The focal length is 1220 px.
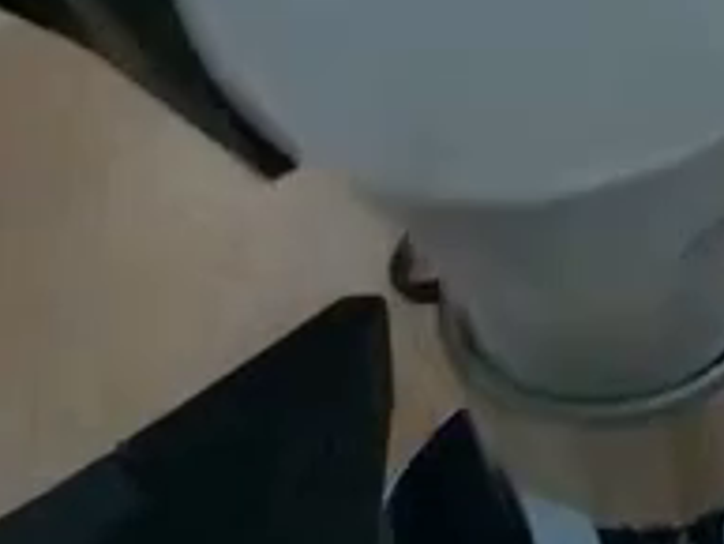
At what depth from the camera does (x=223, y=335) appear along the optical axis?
0.888 feet

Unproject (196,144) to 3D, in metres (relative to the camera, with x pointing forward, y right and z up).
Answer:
(0.329, -0.042, 0.034)

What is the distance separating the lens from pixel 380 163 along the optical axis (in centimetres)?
7.3

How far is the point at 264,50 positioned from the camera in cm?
7.2

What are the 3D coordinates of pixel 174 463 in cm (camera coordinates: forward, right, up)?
(7.6, -1.1, -1.1)

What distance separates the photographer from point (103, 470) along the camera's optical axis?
0.08 metres

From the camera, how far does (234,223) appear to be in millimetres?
300

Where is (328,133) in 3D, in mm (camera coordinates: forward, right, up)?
(73, -2, 8)

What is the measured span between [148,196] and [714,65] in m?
0.26

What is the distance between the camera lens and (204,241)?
29.6cm

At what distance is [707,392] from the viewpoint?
9.8 centimetres

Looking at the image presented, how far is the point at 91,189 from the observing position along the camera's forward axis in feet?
1.07

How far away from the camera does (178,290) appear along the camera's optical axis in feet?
0.94

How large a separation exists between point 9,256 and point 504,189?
258 mm

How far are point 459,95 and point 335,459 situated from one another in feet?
0.10

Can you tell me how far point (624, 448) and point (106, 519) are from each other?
1.87 inches
